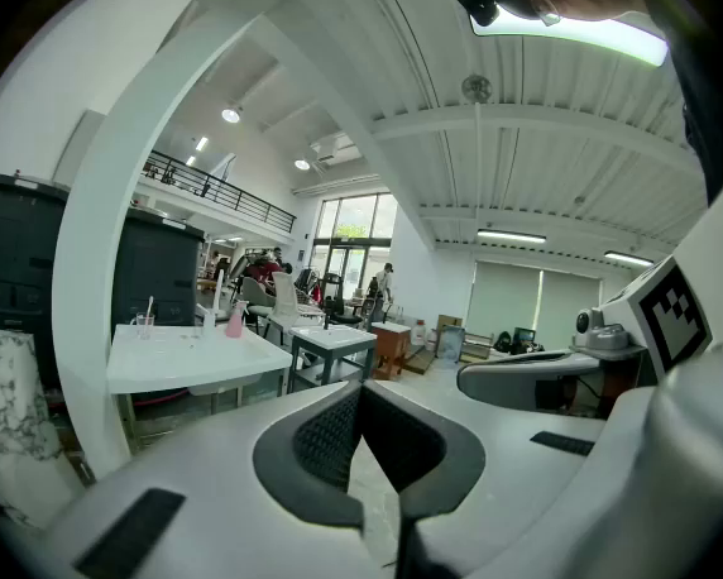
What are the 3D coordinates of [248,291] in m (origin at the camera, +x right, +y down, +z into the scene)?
(-1.245, 0.019, 1.924)

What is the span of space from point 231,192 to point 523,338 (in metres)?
8.981

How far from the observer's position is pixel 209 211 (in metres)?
4.712

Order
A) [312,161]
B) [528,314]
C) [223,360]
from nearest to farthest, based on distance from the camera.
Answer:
[223,360] < [528,314] < [312,161]

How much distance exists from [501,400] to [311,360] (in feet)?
6.472

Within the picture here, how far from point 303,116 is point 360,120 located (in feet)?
15.725

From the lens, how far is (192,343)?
2.219 feet

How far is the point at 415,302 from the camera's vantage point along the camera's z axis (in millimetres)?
5062

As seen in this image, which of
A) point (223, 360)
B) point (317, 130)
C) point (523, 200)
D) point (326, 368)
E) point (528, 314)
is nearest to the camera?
point (223, 360)

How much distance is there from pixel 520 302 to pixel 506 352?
1271 mm

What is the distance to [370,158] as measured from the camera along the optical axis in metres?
1.918

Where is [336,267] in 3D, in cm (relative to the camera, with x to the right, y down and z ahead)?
(-87.4, -79.0, 672.2)

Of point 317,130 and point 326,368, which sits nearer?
point 326,368

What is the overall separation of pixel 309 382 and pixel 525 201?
11.553ft

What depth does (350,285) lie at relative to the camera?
6.404 meters

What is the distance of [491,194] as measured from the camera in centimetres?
233.2

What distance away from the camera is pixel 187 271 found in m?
0.868

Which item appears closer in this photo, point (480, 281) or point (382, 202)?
point (480, 281)

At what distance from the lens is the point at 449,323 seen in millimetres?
4584

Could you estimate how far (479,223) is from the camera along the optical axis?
3149mm

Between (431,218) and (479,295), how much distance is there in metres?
2.575

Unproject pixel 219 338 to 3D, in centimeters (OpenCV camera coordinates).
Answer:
(-73.0, 25.0, 83.2)
